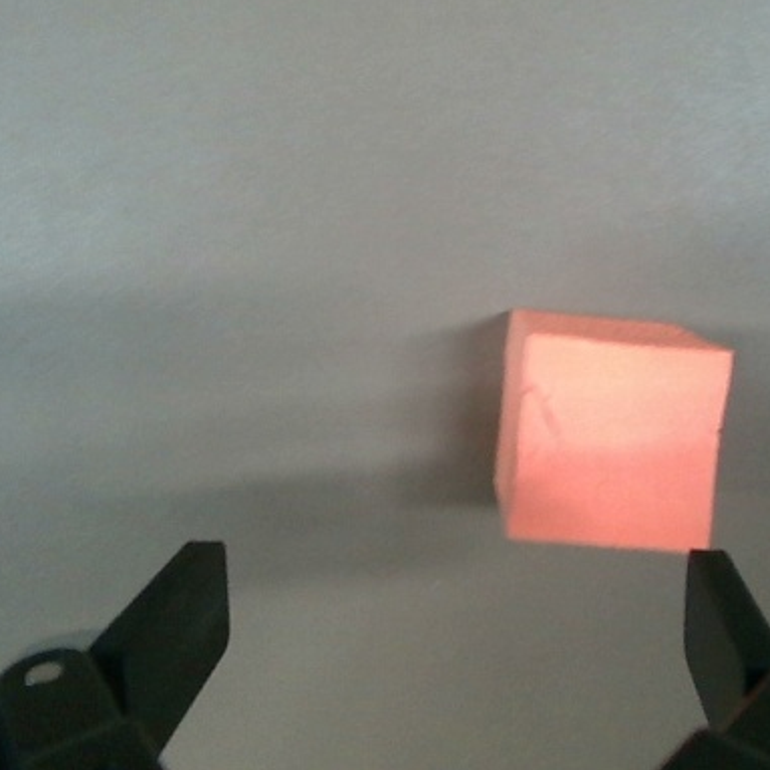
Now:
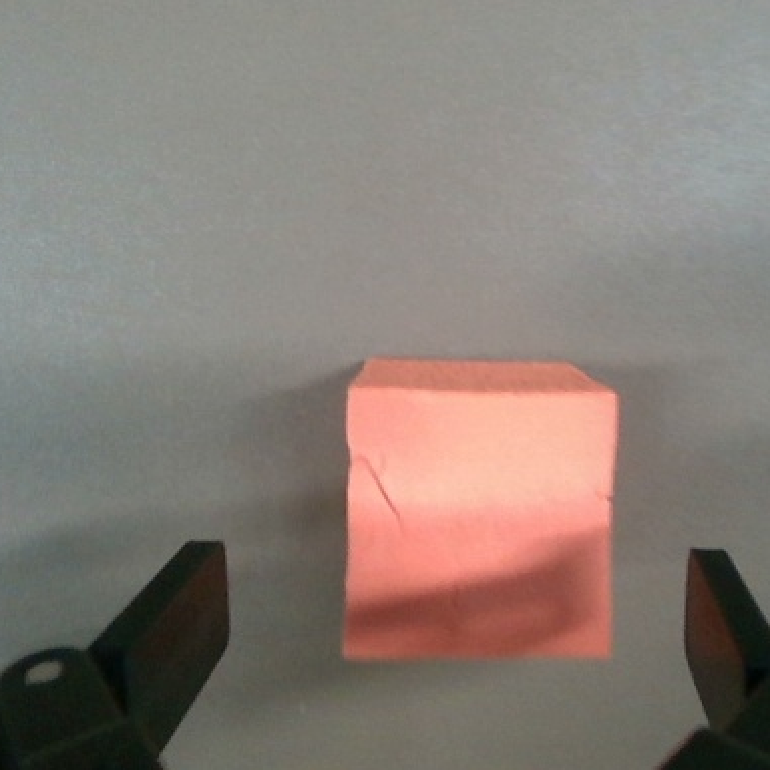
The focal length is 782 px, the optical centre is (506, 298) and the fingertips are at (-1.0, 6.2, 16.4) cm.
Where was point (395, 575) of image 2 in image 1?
[549, 481]
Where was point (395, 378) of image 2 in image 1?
[550, 329]
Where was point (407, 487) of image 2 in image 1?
[563, 413]
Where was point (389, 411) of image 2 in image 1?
[553, 353]
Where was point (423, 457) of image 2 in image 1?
[577, 391]
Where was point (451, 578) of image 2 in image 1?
[593, 487]
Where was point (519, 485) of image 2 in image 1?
[651, 419]
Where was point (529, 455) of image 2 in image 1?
[660, 396]
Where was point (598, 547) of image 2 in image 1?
[706, 472]
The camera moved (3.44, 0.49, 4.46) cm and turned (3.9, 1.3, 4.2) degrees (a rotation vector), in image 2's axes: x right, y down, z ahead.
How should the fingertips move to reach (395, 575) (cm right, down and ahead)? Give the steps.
Same point in image 1: (549, 481)
Lens distortion: small
Corrected for the turn = (549, 481) rotated by (-3.9, -1.3, -4.2) degrees = (547, 535)
Disparity in x = 547 - 395 = 152 px
Pixels from centre = 547 - 506 = 41 px
Depth = (focal length * move right - pixels from centre * move ahead) / disparity = (782 * 3.44 - 41 * 4.46) / 152 = (2690.08 - 182.86) / 152 = 2507.22 / 152 = 16.5 cm
Right of the camera = (x - centre x) * depth / focal length = (395 - 506) * 16.5 / 782 = -2.3 cm
Down from the camera = (y - centre y) * depth / focal length = (575 - 298) * 16.5 / 782 = 5.8 cm
From the fingertips = (right, down, depth) - fingertips = (-2.3, 5.8, 16.5) - (-1.0, 6.2, 16.4) = (-1.3, -0.4, 0.1) cm
Would closing now pinch that exact spot? yes
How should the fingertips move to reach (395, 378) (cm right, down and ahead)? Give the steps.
Same point in image 1: (550, 329)
Lens distortion: small
Corrected for the turn = (550, 329) rotated by (-3.9, -1.3, -4.2) degrees = (537, 380)
Disparity in x = 537 - 395 = 142 px
Pixels from centre = 537 - 506 = 31 px
Depth = (focal length * move right - pixels from centre * move ahead) / disparity = (782 * 3.44 - 31 * 4.46) / 142 = (2690.08 - 138.26) / 142 = 2551.82 / 142 = 18.0 cm
Right of the camera = (x - centre x) * depth / focal length = (395 - 506) * 18.0 / 782 = -2.6 cm
Down from the camera = (y - centre y) * depth / focal length = (378 - 298) * 18.0 / 782 = 1.8 cm
From the fingertips = (right, down, depth) - fingertips = (-2.6, 1.8, 18.0) - (-1.0, 6.2, 16.4) = (-1.6, -4.4, 1.6) cm
Would closing now pinch that exact spot? no
